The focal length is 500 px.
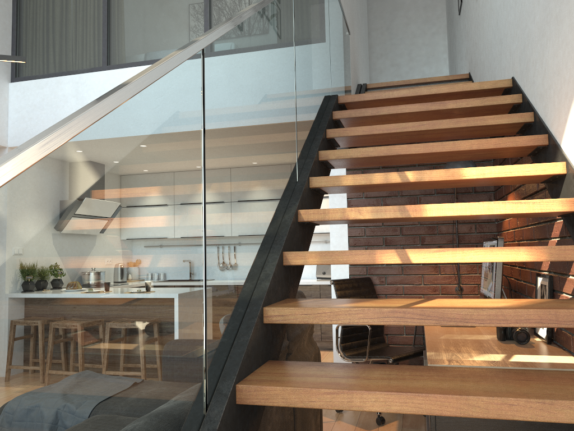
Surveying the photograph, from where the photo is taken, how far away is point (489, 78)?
402cm

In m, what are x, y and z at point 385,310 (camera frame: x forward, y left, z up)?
(1.47, -0.29, -0.28)

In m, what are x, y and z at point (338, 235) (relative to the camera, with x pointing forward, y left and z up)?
(4.35, -0.45, -0.17)

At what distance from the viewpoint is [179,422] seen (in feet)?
3.59

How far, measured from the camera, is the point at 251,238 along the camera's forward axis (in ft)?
5.35

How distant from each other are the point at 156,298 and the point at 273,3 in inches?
56.5

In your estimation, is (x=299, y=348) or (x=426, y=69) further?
(x=426, y=69)

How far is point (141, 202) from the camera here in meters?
0.98

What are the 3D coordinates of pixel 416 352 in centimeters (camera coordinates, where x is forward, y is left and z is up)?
(361, -94, -99)

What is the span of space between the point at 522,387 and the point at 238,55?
1234 millimetres

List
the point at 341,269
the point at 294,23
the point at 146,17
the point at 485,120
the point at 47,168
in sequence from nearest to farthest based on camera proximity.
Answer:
1. the point at 47,168
2. the point at 294,23
3. the point at 485,120
4. the point at 341,269
5. the point at 146,17

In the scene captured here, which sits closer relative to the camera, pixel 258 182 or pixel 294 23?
pixel 258 182

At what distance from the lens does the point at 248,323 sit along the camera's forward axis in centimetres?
150

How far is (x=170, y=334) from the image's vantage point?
1075 millimetres

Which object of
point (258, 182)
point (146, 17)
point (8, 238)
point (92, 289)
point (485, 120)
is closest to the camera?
point (8, 238)

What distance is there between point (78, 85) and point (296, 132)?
3688 mm

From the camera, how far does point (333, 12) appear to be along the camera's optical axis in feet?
11.9

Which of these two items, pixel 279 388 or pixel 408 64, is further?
pixel 408 64

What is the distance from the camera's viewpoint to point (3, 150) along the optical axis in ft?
17.5

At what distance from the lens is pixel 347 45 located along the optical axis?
14.4ft

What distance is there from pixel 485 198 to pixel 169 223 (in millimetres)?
3519

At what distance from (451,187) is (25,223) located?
6.90 ft

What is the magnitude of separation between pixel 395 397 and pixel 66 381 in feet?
2.54
